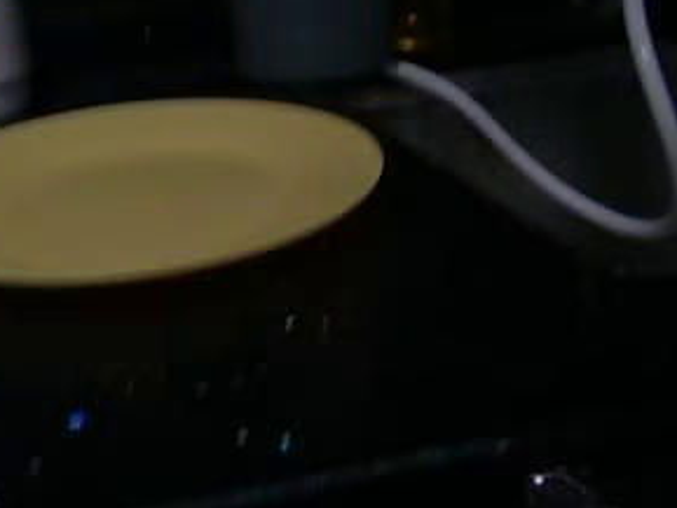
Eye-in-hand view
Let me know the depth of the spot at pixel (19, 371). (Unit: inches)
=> 11.0
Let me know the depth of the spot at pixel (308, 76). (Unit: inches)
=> 24.9
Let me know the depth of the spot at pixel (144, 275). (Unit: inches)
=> 12.5
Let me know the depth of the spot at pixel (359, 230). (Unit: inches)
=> 14.7
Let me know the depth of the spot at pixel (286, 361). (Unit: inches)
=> 10.9
